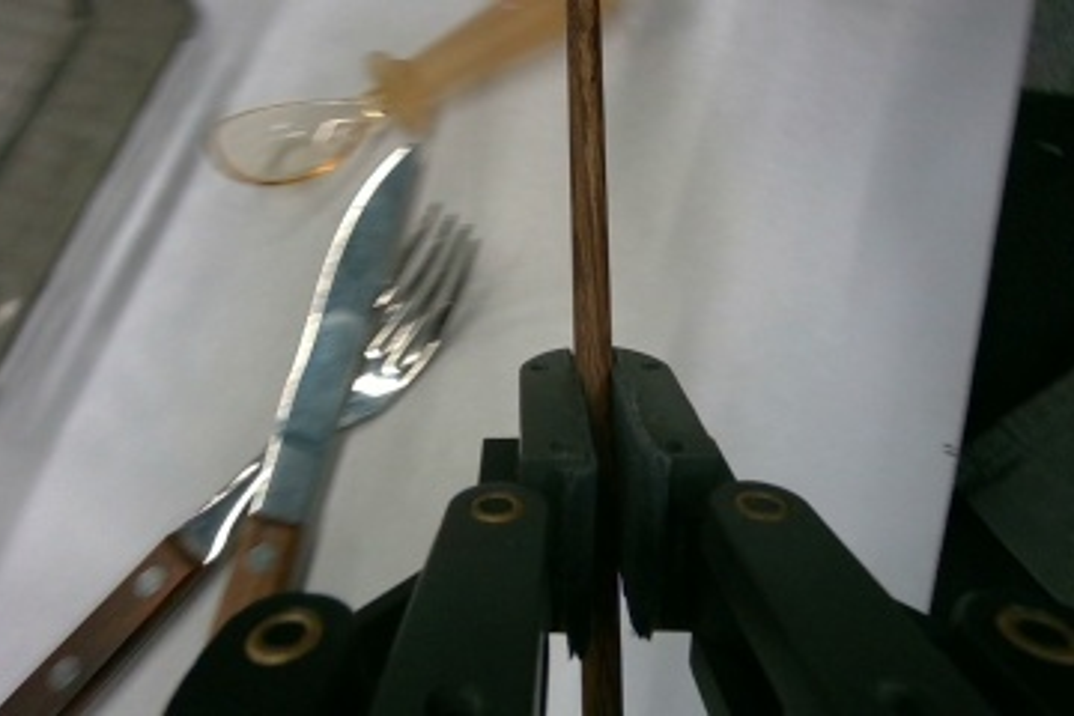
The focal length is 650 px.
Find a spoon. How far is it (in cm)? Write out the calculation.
Position in the image: (284, 141)
Opposite edges: (378, 55), (410, 129)
Apparent size = sqrt((410 - 378)**2 + (129 - 55)**2) = 81 px
Physical size ~ 2.3 cm
Depth = focal length * physical size / apparent size = 650 * 2.3 / 81 = 18.5 cm
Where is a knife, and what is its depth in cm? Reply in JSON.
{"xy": [269, 553], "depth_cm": 15.3}
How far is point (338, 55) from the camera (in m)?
0.201
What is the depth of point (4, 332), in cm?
17.5
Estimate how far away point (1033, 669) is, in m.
0.051
